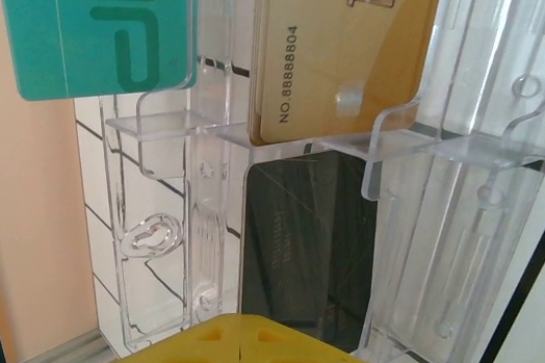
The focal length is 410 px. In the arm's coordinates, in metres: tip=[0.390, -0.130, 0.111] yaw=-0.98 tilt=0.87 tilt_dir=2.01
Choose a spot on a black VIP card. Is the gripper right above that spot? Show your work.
Black VIP card: at (307, 216)
Going straight down, the gripper lands at: (440, 217)
Gap right in the picture ≈ -0.014 m
Gap up in the picture ≈ 0.014 m
Picture right, in the arm's axes = (cos(yaw), sin(yaw)) = (cos(-0.98), sin(-0.98)) = (0.557, -0.830)
Picture up, in the arm's axes = (-sin(yaw), cos(yaw)) = (0.830, 0.557)
Move = gap right × picture right + gap up × picture up = -0.014 × (0.557, -0.830) + 0.014 × (0.830, 0.557) = (0.004, 0.019) m
New position = tip + move = (0.390, -0.130) + (0.004, 0.019) = (0.394, -0.111) m
Length of the move = √(0.004² + 0.019²) = 0.019 m
Lined up (within 0.02 m)? 0.019 < 0.02, so yes
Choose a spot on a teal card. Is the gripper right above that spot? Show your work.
Teal card: at (99, 5)
Going straight down, the gripper lands at: (440, 217)
Gap right in the picture ≈ -0.062 m
Gap up in the picture ≈ 0.072 m
Picture right, in the arm's axes = (cos(yaw), sin(yaw)) = (cos(-0.98), sin(-0.98)) = (0.557, -0.830)
Picture up, in the arm's axes = (-sin(yaw), cos(yaw)) = (0.830, 0.557)
Move = gap right × picture right + gap up × picture up = -0.062 × (0.557, -0.830) + 0.072 × (0.830, 0.557) = (0.025, 0.092) m
New position = tip + move = (0.390, -0.130) + (0.025, 0.092) = (0.415, -0.038) m
Length of the move = √(0.025² + 0.092²) = 0.095 m
Lined up (within 0.02 m)? 0.095 ≥ 0.02, so no
